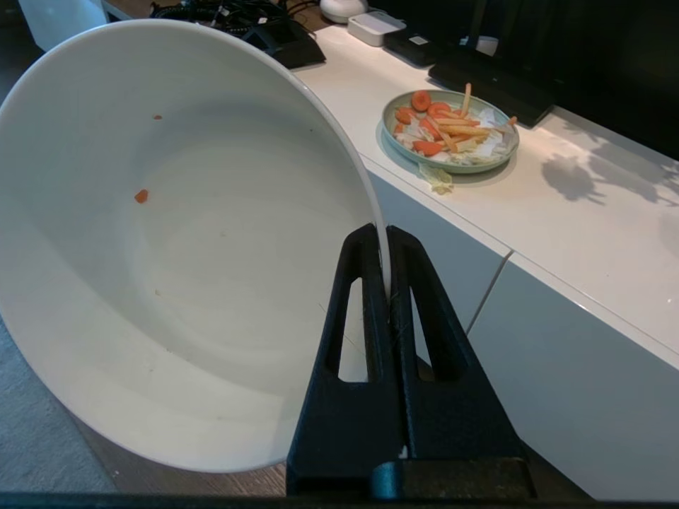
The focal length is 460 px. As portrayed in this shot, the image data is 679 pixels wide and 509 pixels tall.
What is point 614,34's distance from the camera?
68.7 cm

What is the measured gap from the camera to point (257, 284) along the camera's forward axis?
17.8 centimetres

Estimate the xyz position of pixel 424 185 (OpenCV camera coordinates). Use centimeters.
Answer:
(11.0, -9.0, 59.6)

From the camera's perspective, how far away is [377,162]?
24.50 inches

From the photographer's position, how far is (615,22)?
679mm

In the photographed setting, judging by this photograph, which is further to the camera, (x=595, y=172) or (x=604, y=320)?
(x=595, y=172)

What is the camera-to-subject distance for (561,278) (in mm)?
509

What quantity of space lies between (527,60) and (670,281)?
17.43 inches

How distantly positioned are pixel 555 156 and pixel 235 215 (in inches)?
24.37

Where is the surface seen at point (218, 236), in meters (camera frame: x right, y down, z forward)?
(-0.047, -0.007, 0.174)

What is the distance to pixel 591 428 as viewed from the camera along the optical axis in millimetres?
563

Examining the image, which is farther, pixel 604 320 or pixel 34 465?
pixel 34 465

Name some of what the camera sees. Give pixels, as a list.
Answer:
- white bowl (174, 241)

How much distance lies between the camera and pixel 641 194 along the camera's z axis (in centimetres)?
62.1

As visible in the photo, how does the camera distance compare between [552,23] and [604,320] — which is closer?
[604,320]

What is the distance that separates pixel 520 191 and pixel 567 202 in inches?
2.48

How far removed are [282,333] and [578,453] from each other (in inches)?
23.49

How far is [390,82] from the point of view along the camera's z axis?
77.0 cm
